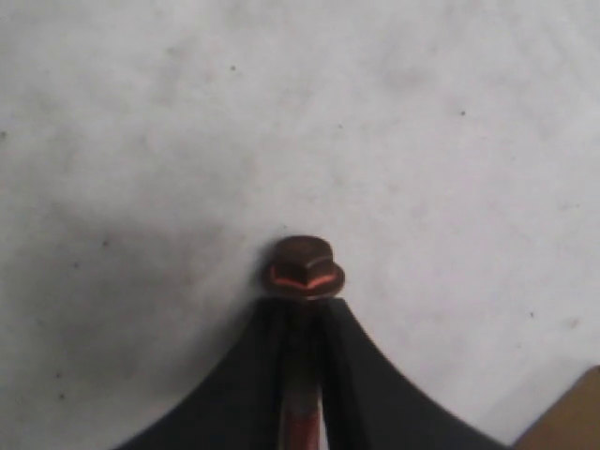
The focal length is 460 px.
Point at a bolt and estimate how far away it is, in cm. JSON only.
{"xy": [305, 267], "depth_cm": 10.8}
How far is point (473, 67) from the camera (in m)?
0.129
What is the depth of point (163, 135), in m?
0.103
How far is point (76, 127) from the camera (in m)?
0.096
